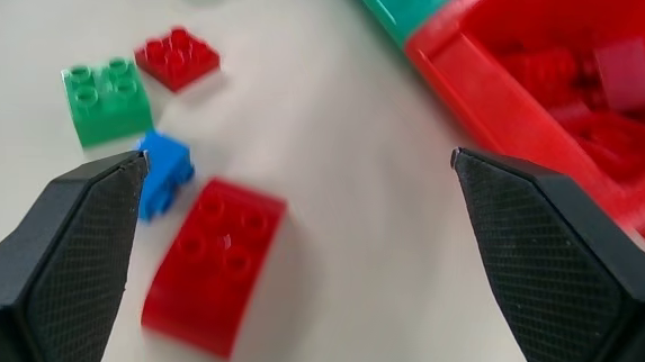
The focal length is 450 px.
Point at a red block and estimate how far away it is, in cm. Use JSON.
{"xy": [200, 291], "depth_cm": 13.8}
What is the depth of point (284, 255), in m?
0.171
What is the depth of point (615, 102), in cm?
19.5
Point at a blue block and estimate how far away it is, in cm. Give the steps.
Location: (170, 164)
Edges: (165, 136), (166, 209)
Span in pixels = sqrt((166 - 165)^2 + (209 - 136)^2) = 73 px
Physical span ≈ 2.9 cm
Distance = focal length * physical span / span in pixels = 450 * 2.9 / 73 = 17.9 cm
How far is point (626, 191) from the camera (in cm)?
14.8
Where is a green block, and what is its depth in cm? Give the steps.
Location: (107, 97)
Edges: (71, 109), (144, 90)
Span in pixels = sqrt((144 - 71)^2 + (109 - 90)^2) = 75 px
Physical span ≈ 3.1 cm
Distance = focal length * physical span / span in pixels = 450 * 3.1 / 75 = 18.6 cm
